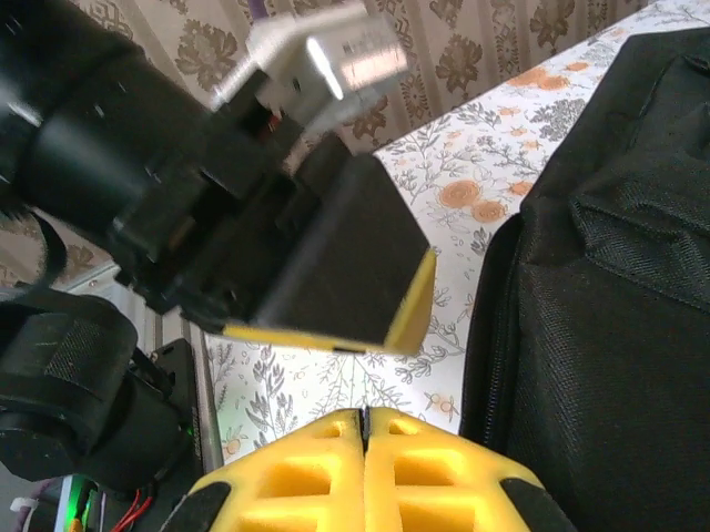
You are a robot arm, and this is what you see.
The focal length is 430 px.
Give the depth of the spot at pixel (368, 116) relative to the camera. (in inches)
Approximately 22 inches.
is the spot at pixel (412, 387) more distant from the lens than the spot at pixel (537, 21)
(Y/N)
N.
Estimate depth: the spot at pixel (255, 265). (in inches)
Approximately 4 inches.
